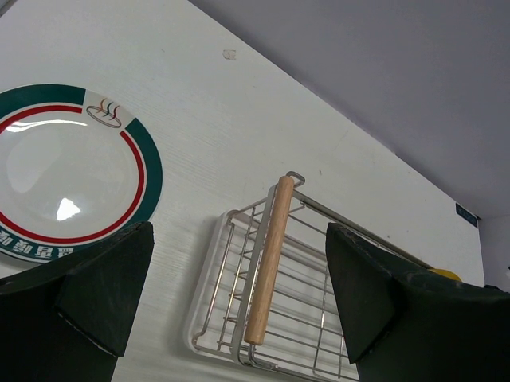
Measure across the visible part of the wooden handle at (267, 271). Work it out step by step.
Physical span ≈ 14.2 cm
Edge pixels: (252, 343), (288, 177)
Span in the image = √((288 - 252)² + (343 - 177)²) = 170 px
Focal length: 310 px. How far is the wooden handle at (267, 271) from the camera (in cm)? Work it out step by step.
Depth = focal length · physical span / span in the image = 310 · 14.2 / 170 = 25.9 cm
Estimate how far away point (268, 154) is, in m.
0.526
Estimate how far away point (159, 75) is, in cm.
45.6
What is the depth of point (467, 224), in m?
0.837
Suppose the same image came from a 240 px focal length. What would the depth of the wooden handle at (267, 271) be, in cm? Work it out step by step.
Depth = focal length · physical span / span in the image = 240 · 14.2 / 170 = 20.0 cm
